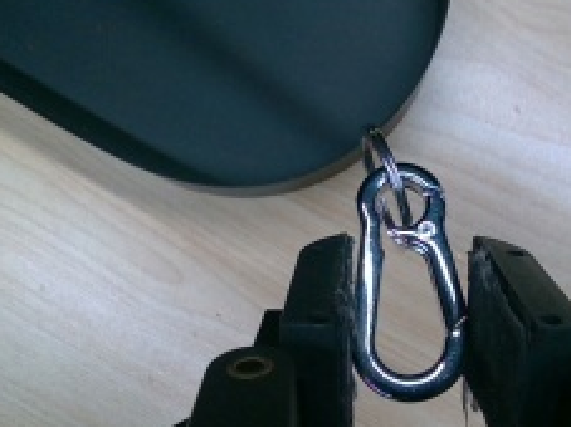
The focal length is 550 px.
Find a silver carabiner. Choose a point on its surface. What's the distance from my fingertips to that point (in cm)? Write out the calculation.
Where the fingertips would meet: pixel (409, 295), depth ≈ 11.2 cm
Silver carabiner: pixel (421, 237), depth ≈ 9.5 cm
Ahead = object depth − fingertip depth = 9.5 − 11.2 = -1.7 cm
Right of the fingertips ≈ 0.1 cm
Down from the fingertips ≈ -1.1 cm
Distance = √(ahead² + right² + down²) = √((-1.7)² + 0.1² + (-1.1)²) = 2.0 cm
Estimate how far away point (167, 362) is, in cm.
21.2
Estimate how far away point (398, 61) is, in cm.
21.3
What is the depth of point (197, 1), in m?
0.212
